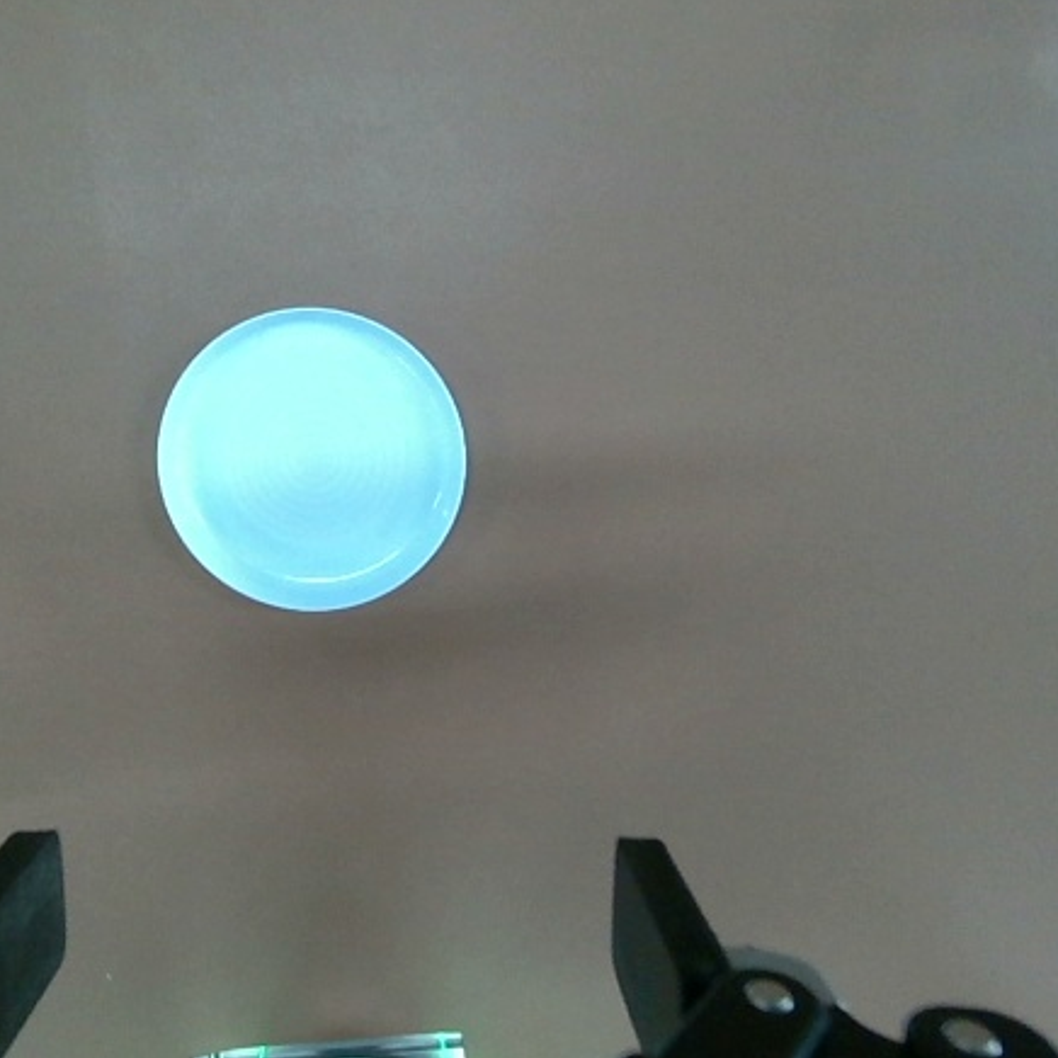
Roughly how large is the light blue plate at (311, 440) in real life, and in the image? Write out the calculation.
True size ≈ 18.4 cm
Opposite edges: (158, 459), (464, 459)
Apparent size = 464 − 158 = 306 px
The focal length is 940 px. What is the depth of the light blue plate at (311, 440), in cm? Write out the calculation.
Distance = focal length × true size / apparent size = 940 × 18.4 / 306 = 56.5 cm
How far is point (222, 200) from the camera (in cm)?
54.4
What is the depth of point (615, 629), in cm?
61.4
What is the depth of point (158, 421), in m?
0.572
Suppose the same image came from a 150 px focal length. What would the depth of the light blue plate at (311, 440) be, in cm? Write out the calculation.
Distance = focal length × true size / apparent size = 150 × 18.4 / 306 = 9.0 cm
